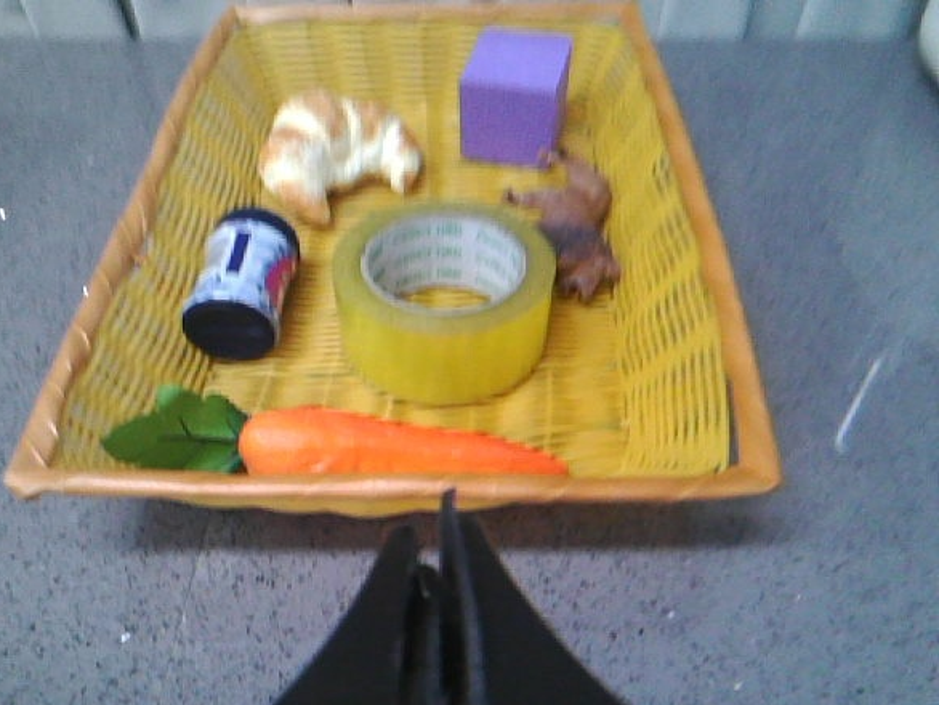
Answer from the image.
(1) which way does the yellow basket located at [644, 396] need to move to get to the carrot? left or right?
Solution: left
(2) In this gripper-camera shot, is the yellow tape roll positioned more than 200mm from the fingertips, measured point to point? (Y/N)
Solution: Y
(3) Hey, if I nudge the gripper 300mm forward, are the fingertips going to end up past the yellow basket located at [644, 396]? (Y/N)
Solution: Y
